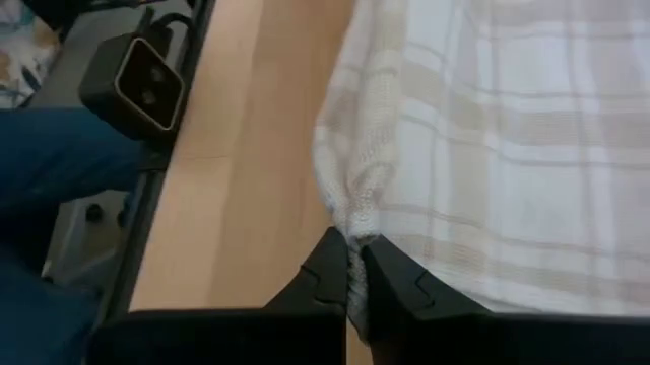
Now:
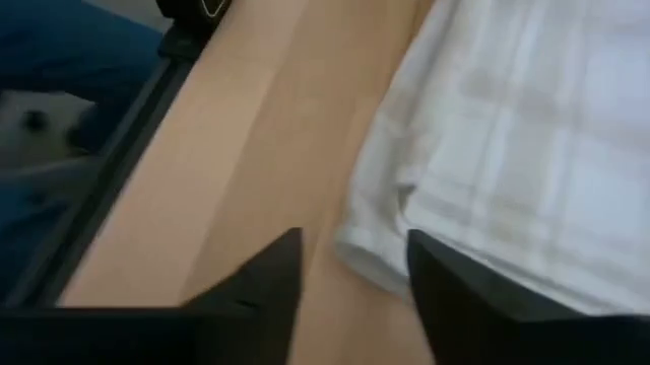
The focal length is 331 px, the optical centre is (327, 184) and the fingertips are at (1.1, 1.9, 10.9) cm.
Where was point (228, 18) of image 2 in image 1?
[185, 122]
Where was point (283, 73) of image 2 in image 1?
[240, 159]
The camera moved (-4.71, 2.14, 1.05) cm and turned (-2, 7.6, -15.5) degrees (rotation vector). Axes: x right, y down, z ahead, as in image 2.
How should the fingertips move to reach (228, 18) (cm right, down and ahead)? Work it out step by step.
Same point in image 1: (185, 122)
Lens distortion: small
Corrected for the turn = (185, 122) rotated by (2, -7.6, 15.5) degrees = (154, 61)
Shift in x = 154 − 228 = -74 px
Pixels from centre = 154 − 327 = -173 px
Depth = (focal length × move right − pixels from centre × move ahead) ÷ shift = (331 × (-4.71) − (-173) × 1.05) ÷ (-74) = (-1559.01 − (-181.65)) ÷ (-74) = -1377.36 ÷ (-74) = 18.6 cm
Right of the camera = (x − centre x) × depth ÷ focal length = (228 − 327) × 18.6 ÷ 331 = -5.6 cm
Down from the camera = (y − centre y) × depth ÷ focal length = (18 − 184) × 18.6 ÷ 331 = -9.3 cm
Offset = (right, down, depth) − fingertips = (-5.6, -9.3, 18.6) − (1.1, 1.9, 10.9) = (-6.7, -11.2, 7.7) cm
Would the fingertips close on that exact spot? no
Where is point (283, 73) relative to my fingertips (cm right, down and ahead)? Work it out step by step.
Same point in image 1: (240, 159)
Lens distortion: small
Corrected for the turn = (240, 159) rotated by (2, -7.6, 15.5) degrees = (203, 117)
Shift in x = 203 − 283 = -80 px
Pixels from centre = 203 − 327 = -124 px
Depth = (focal length × move right − pixels from centre × move ahead) ÷ shift = (331 × (-4.71) − (-124) × 1.05) ÷ (-80) = (-1559.01 − (-130.2)) ÷ (-80) = -1428.81 ÷ (-80) = 17.9 cm
Right of the camera = (x − centre x) × depth ÷ focal length = (283 − 327) × 17.9 ÷ 331 = -2.4 cm
Down from the camera = (y − centre y) × depth ÷ focal length = (73 − 184) × 17.9 ÷ 331 = -6.0 cm
Offset = (right, down, depth) − fingertips = (-2.4, -6.0, 17.9) − (1.1, 1.9, 10.9) = (-3.5, -7.9, 7.0) cm
Would the fingertips close on that exact spot? no
